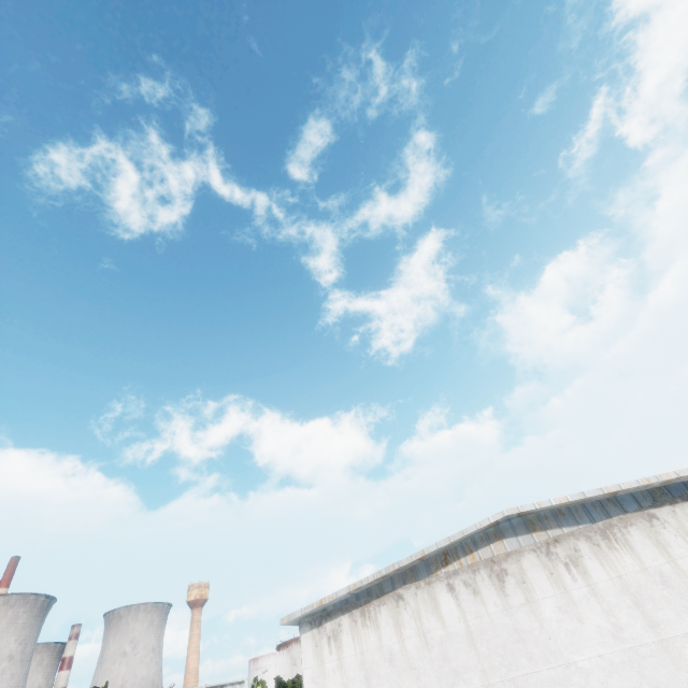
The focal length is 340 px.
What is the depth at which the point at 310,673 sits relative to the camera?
37.1 ft

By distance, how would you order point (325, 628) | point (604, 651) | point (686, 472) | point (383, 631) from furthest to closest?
point (325, 628) → point (383, 631) → point (686, 472) → point (604, 651)

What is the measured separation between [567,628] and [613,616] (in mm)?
1221

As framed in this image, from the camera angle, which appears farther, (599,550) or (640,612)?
(599,550)

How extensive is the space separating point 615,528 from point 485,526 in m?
3.62

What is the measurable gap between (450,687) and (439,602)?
1.92m

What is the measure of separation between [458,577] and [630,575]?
4.65 meters

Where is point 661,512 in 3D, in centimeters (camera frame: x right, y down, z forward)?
(921, 488, 997)

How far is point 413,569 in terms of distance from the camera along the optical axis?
11.8 metres

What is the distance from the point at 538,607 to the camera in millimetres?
9914

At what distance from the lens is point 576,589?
32.1ft

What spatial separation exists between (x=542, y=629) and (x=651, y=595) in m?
2.98

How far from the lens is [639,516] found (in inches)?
398

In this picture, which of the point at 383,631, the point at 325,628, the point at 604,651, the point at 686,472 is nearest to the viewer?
the point at 604,651

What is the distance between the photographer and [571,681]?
29.1 ft

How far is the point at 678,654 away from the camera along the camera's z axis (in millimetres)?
8391

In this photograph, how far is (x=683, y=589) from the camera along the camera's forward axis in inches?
352

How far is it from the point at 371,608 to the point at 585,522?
7.42 m

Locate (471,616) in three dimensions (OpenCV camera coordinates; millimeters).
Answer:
(3859, 8256, 10422)

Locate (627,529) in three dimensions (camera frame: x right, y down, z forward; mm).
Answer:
(8292, 5429, 10070)

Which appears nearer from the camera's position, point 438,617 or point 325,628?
point 438,617

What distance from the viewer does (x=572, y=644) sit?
9219 mm
